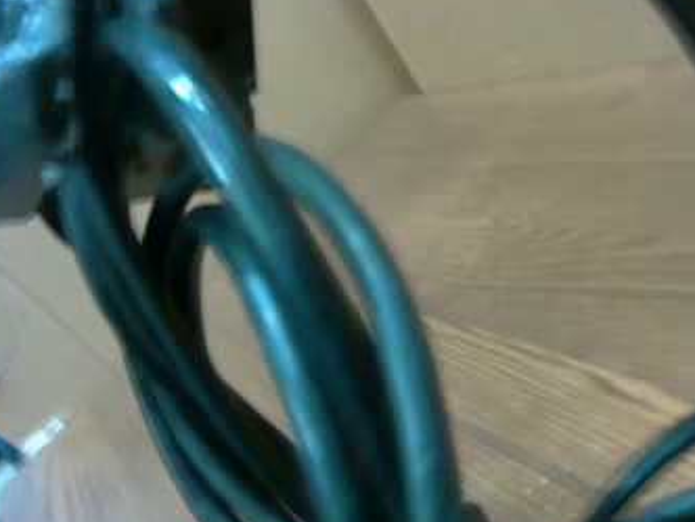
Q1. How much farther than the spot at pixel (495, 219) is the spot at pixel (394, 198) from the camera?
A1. approximately 18.5 centimeters

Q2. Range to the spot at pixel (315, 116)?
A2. approximately 110.4 centimeters

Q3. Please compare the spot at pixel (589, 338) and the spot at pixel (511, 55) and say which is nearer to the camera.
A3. the spot at pixel (589, 338)

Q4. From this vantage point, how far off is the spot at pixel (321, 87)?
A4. approximately 110.2 centimeters

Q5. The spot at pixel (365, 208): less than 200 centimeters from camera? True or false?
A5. true

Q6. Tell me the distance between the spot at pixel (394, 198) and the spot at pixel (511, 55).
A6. approximately 24.8 centimeters

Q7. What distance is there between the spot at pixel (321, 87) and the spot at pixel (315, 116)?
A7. approximately 4.7 centimeters

